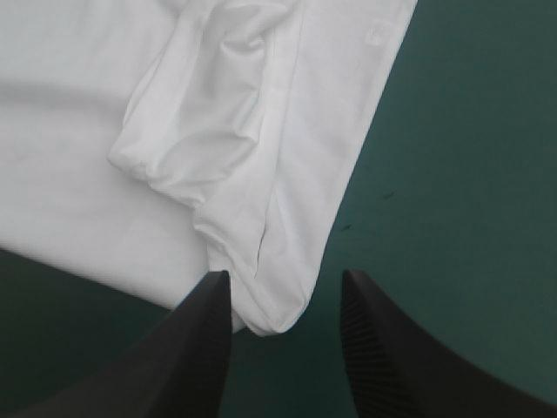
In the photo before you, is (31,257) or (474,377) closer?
(474,377)

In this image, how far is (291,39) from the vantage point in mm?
291

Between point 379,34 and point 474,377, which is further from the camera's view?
point 379,34

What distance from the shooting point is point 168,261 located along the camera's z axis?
26.3 cm

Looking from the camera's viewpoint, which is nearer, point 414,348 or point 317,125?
point 414,348

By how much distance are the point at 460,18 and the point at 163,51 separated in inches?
8.01

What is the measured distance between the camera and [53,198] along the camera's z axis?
0.278 meters

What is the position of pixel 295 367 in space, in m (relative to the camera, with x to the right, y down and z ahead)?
(0.010, 0.101, 0.243)

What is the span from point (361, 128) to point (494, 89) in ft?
0.295

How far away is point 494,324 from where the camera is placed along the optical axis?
0.243 metres

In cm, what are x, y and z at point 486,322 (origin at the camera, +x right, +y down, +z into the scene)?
(11.7, 7.5, 24.4)

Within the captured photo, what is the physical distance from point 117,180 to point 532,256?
0.257 metres

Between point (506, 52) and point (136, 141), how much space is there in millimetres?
248

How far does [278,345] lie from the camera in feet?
0.812

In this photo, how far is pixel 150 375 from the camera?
0.071 m

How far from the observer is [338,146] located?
0.905 ft

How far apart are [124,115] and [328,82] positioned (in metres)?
0.138

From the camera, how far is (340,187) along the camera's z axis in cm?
26.9

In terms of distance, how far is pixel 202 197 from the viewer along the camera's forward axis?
0.263 m

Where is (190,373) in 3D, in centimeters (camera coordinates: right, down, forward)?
(-1.6, 3.3, 7.8)

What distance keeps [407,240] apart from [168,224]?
14.7cm
